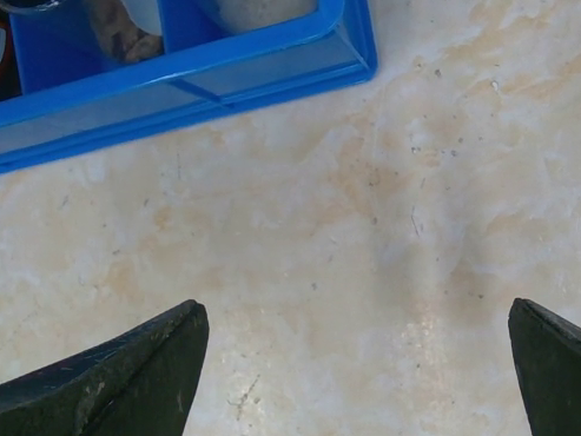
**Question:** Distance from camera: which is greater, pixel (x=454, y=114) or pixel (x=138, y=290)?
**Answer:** Pixel (x=138, y=290)

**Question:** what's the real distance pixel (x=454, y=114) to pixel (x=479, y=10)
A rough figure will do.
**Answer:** About 5 cm

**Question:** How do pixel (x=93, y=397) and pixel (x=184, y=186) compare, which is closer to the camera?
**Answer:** Pixel (x=93, y=397)

